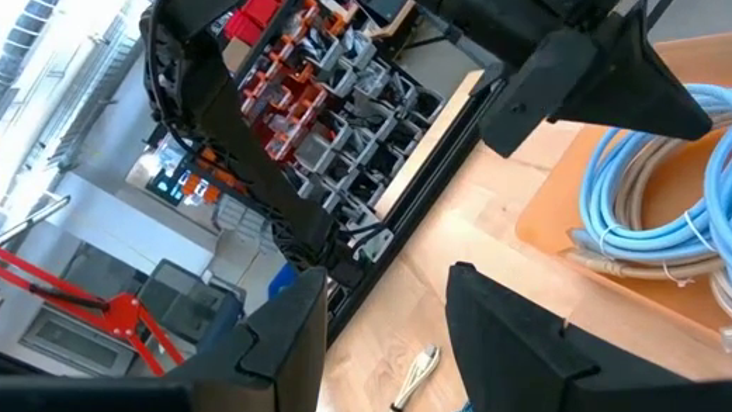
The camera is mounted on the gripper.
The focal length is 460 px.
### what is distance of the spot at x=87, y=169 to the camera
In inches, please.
185.4 in

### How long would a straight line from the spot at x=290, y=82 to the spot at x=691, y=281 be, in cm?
214.0 cm

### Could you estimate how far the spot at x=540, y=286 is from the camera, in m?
0.416 m

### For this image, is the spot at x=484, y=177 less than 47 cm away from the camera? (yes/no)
No

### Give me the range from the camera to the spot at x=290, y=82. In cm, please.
225.3 cm

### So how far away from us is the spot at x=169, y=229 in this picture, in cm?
490.4 cm

